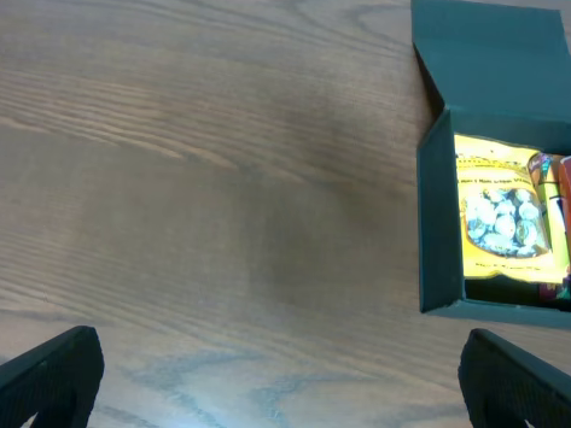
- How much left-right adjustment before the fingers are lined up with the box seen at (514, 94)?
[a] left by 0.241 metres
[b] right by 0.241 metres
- b
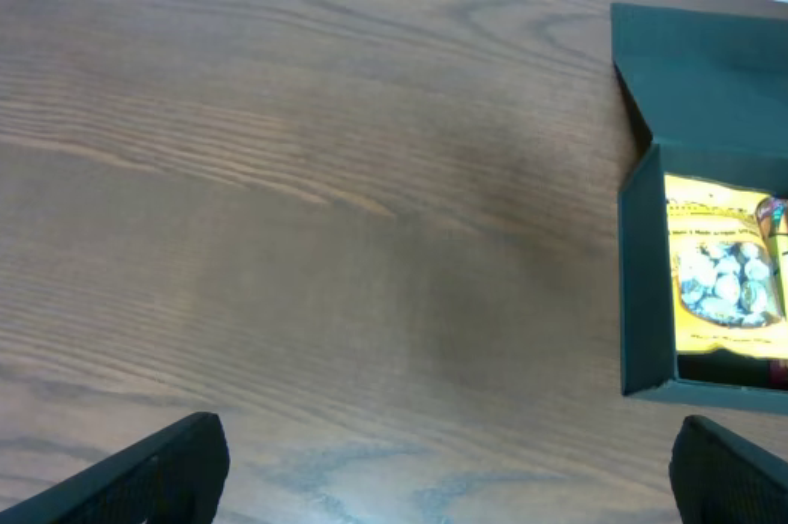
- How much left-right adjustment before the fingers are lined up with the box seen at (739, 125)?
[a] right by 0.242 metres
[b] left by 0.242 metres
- a
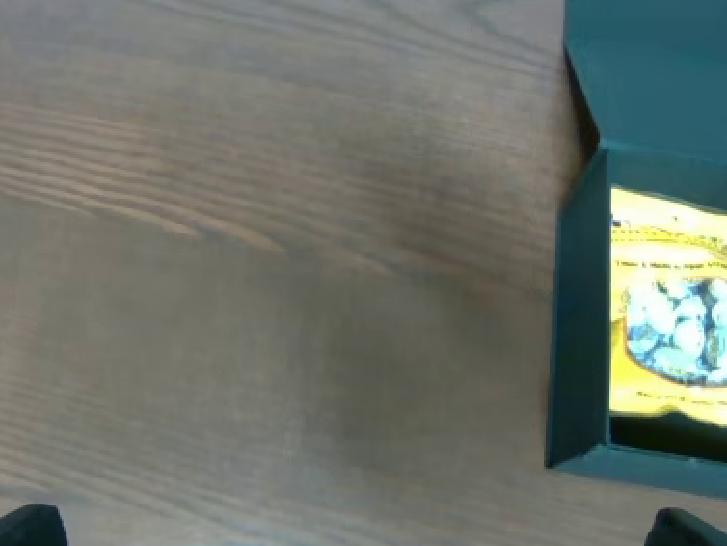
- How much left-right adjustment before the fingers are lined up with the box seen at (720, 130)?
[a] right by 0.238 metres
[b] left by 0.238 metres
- a
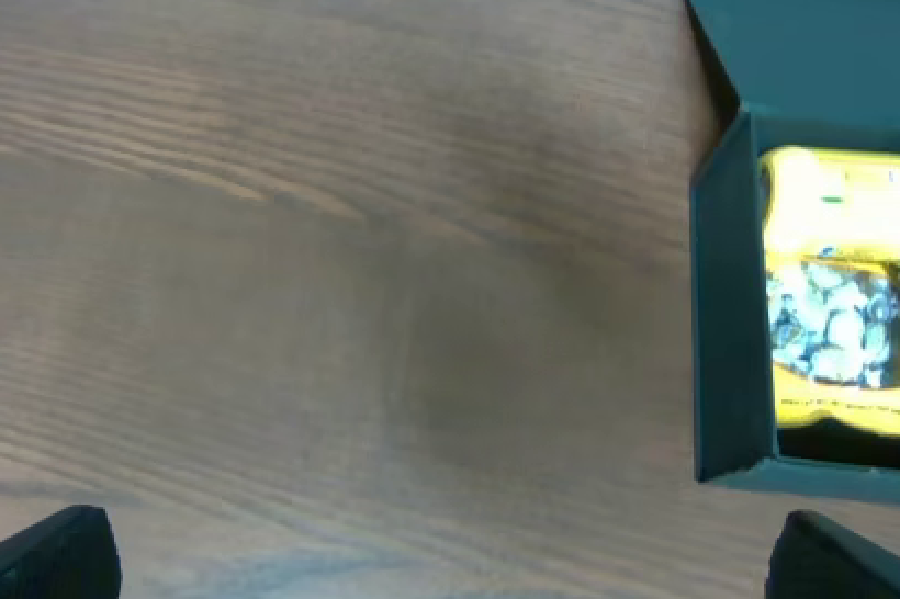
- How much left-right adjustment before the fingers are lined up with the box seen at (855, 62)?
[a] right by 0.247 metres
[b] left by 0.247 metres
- a
